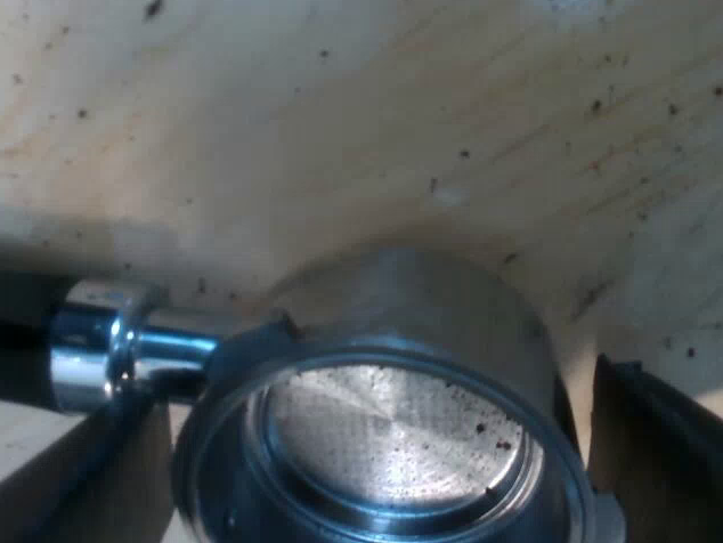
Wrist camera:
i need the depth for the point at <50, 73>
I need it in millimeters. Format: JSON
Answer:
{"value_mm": 123}
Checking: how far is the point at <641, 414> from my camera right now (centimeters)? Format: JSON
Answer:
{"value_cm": 9.7}
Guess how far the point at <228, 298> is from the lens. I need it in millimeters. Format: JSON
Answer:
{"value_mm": 136}
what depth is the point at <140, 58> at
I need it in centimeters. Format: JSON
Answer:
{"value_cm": 11.7}
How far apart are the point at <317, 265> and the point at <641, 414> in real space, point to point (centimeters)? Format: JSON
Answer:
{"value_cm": 6.0}
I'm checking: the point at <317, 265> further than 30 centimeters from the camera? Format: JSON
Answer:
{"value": false}
